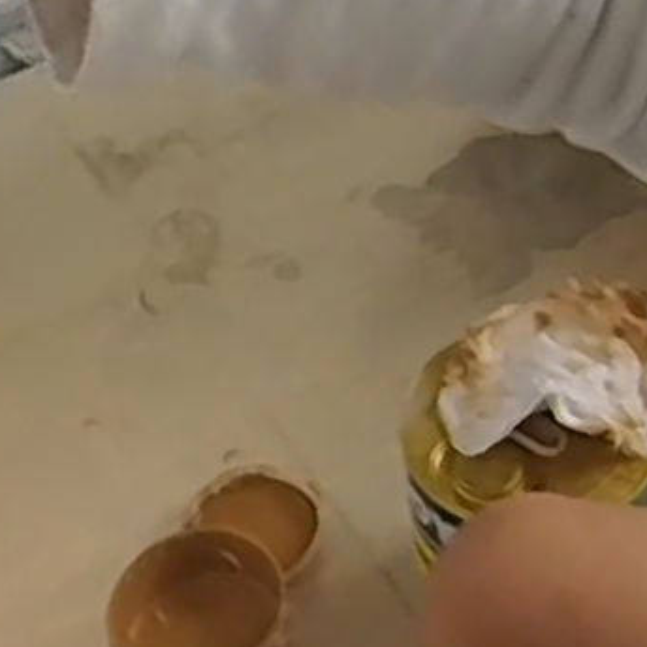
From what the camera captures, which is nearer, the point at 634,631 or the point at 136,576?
the point at 634,631

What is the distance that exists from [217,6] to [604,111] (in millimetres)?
137

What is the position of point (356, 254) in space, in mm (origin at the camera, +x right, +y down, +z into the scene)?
(33, -68, 1180)

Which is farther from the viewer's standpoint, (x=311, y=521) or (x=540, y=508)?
(x=311, y=521)

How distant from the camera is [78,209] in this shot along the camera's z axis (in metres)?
1.27

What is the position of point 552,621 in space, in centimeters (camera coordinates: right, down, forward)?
(10.0, 12.9, 52.2)

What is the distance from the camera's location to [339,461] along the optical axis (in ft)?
3.28

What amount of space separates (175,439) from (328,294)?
0.21 metres

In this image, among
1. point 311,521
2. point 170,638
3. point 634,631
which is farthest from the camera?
point 311,521

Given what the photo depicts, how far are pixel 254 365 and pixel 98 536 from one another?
0.685 feet

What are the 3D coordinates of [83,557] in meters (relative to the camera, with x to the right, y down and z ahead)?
(-0.186, 0.182, 0.968)

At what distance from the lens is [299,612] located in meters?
0.92

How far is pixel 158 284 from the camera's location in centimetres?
117.4

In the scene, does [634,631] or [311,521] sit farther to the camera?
[311,521]

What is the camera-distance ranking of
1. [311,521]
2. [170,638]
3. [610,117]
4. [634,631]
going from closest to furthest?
[610,117] < [634,631] < [170,638] < [311,521]

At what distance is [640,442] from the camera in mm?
715

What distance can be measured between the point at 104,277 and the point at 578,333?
1.858 feet

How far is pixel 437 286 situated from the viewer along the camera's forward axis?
44.42 inches

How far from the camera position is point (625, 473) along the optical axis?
2.343 feet

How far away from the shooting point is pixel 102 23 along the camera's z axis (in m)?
0.28

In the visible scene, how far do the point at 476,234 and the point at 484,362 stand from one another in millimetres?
406

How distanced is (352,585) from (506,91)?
618 millimetres

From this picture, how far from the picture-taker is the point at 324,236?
47.35 inches
